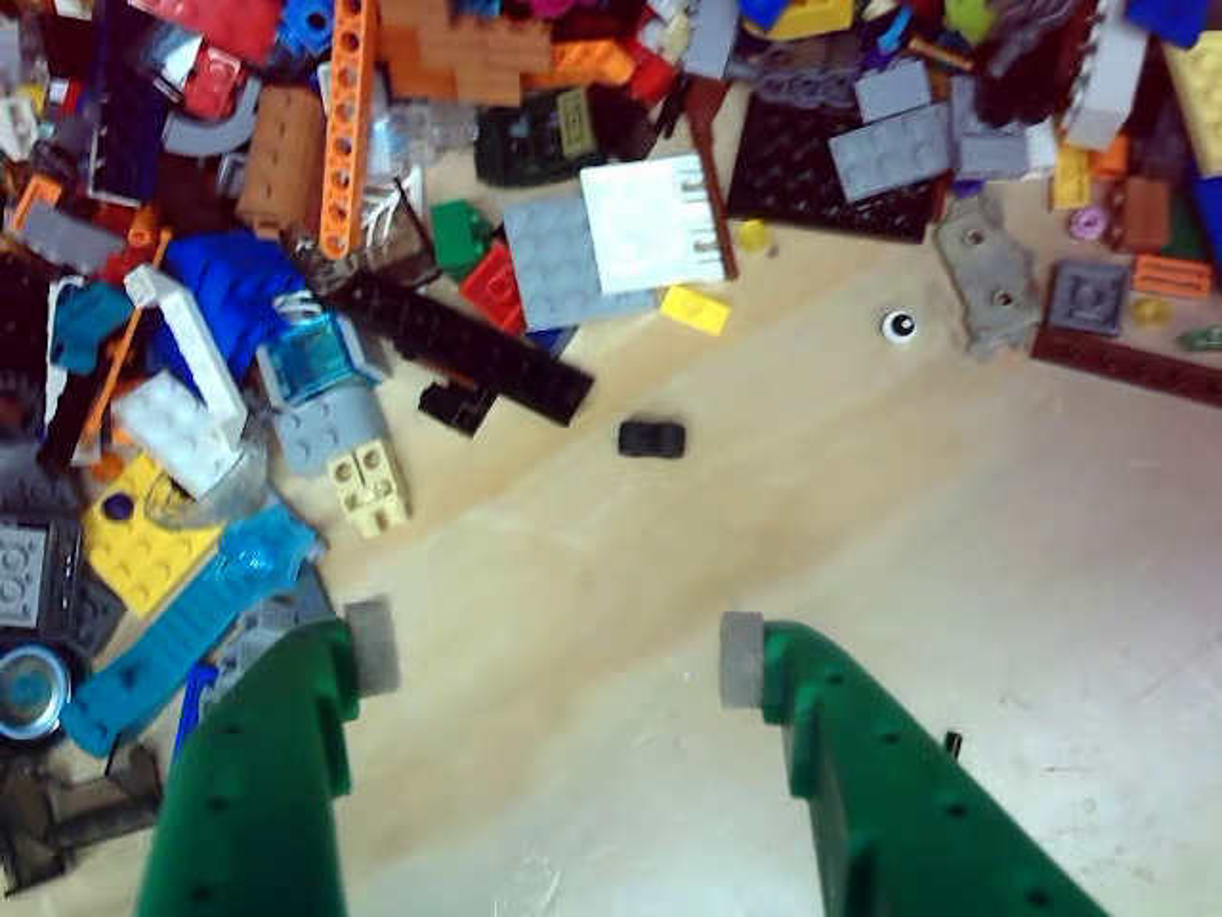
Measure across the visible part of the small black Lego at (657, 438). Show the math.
Actual size ≈ 2.3 cm
Edges: (617, 436), (686, 440)
Apparent size = sqrt((686 - 617)^2 + (440 - 436)^2) = 69 px
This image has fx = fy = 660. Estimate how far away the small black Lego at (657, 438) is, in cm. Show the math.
Depth = focal length * actual size / apparent size = 660 * 2.3 / 69 = 22.0 cm
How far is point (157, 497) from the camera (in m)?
0.23
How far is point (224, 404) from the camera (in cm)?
22.1
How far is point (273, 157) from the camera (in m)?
0.21
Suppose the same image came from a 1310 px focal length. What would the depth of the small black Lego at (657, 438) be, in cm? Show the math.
Depth = focal length * actual size / apparent size = 1310 * 2.3 / 69 = 43.7 cm
